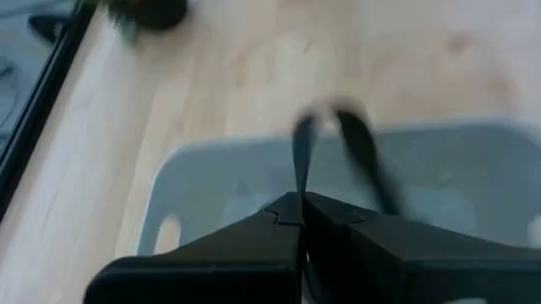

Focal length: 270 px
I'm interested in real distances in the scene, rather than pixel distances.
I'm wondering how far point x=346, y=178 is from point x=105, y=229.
22.3 cm
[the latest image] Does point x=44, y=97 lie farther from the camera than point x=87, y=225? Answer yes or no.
yes
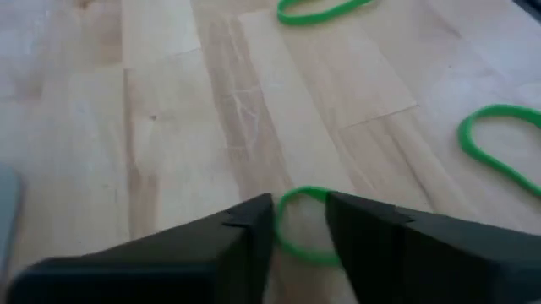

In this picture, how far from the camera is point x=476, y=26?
12.1 cm
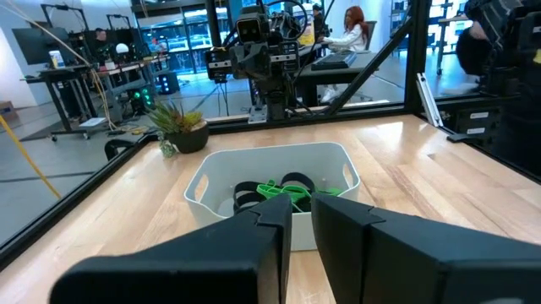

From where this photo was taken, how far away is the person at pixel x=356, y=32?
335.2 cm
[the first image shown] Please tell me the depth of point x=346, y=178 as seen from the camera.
18.8 cm
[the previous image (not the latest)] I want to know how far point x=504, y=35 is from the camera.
11.8 cm
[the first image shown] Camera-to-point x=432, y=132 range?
13.1 cm
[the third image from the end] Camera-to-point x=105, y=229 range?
25.3 cm
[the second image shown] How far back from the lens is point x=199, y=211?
9.5 cm
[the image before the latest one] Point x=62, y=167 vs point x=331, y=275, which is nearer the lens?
point x=331, y=275
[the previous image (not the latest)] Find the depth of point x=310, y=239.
8.9 cm
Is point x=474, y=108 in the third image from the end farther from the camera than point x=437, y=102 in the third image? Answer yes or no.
no
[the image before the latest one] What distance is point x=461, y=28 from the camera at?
12.1 cm
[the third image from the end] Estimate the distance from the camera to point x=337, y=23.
27.8 cm
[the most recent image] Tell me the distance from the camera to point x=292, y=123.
74.1 cm
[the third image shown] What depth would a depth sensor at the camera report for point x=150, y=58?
429.0 cm
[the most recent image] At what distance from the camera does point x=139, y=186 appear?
52.1 cm
